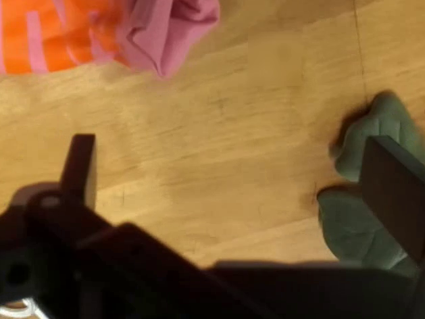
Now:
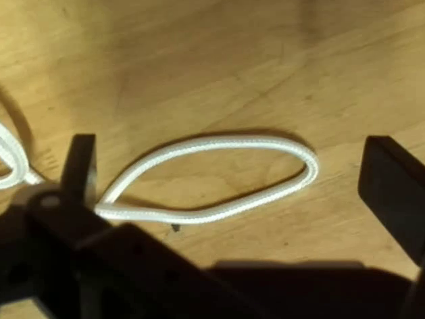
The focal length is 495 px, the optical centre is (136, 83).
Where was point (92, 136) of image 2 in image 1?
on the gripper
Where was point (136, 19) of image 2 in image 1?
hidden
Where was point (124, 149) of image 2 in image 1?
hidden
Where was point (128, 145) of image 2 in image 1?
hidden
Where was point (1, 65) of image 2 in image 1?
hidden
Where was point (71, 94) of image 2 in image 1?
hidden
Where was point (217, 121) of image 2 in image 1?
hidden
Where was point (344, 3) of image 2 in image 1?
[230, 222]
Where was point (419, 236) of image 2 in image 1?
on the gripper
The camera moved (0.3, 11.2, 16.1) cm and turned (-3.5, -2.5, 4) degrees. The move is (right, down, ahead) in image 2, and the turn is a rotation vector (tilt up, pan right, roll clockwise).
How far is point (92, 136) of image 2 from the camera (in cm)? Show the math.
Match in image 1: it moves with the camera, so can't triangulate
Depth by eye ~ 15.0 cm
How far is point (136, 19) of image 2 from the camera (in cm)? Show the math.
Match in image 1: hidden, so can't triangulate
Depth by eye ~ 21.5 cm
